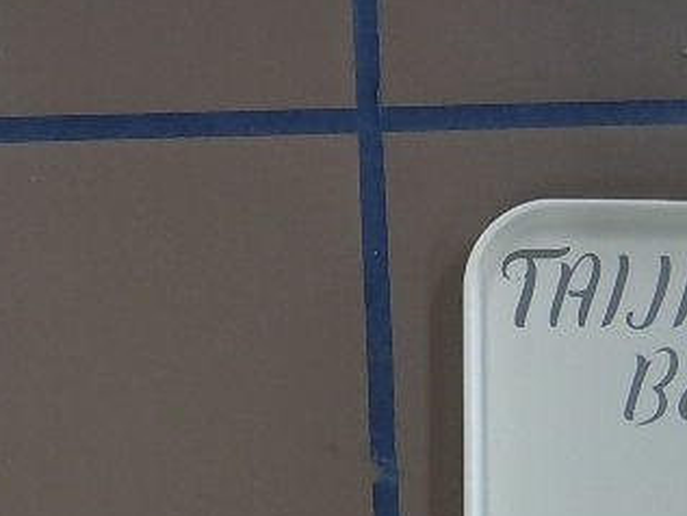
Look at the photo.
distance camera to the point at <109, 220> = 38.8 centimeters
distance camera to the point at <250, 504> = 38.0 centimeters
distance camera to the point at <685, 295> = 40.3 centimeters
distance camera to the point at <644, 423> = 39.5 centimeters
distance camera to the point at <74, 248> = 38.5 centimeters
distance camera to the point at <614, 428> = 39.4 centimeters
